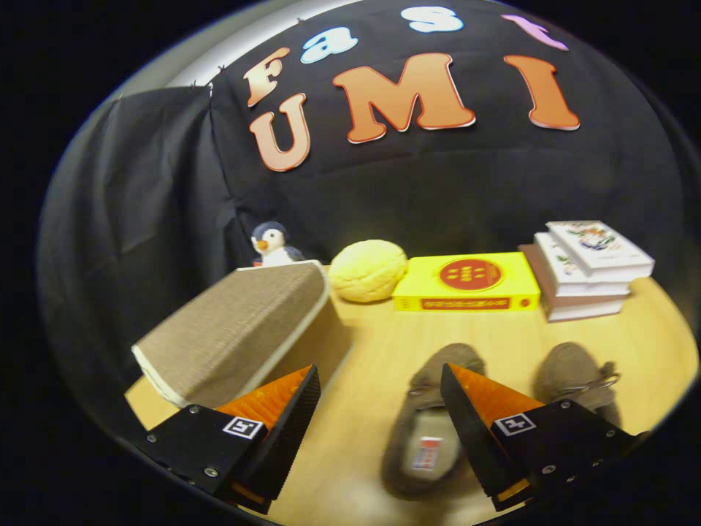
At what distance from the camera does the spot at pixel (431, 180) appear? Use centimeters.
around 58.4 centimeters

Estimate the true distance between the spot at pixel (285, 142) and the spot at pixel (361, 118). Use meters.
around 0.302 meters

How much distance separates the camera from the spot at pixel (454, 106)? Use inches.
around 17.5 inches

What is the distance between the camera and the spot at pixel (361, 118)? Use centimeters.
around 56.8 centimeters

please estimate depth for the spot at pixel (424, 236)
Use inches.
around 26.4 inches

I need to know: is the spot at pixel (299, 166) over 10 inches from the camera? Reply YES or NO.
YES

